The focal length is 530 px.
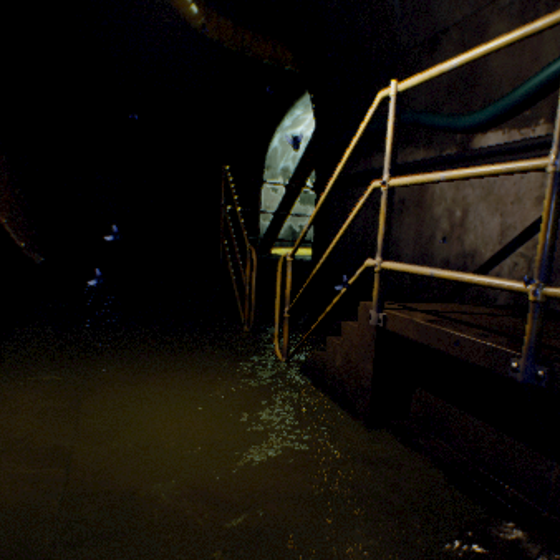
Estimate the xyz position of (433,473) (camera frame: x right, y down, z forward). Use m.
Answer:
(0.83, 1.05, 2.70)

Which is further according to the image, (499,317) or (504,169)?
(499,317)

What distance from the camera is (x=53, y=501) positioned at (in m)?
2.40

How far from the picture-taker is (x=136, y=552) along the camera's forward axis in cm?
222

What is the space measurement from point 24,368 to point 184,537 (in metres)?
2.72

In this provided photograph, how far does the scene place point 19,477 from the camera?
2592mm

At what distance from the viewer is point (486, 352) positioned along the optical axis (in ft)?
7.21

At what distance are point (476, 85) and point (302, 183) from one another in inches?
350

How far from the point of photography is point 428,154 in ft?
17.2

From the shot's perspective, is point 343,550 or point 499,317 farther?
point 499,317

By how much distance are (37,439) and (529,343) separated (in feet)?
8.82

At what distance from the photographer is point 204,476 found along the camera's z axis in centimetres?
296

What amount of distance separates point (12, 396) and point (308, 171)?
1028 centimetres

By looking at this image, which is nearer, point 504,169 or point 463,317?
point 504,169

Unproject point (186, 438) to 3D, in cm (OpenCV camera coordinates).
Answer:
(-62, 108, 351)

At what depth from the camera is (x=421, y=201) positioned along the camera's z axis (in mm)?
5326

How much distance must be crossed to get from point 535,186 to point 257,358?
123 inches

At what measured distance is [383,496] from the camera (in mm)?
2786

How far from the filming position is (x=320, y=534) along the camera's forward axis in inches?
94.2

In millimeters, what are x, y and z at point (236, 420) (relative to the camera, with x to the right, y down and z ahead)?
(-319, 1061, 3897)

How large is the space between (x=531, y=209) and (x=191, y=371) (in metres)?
3.33
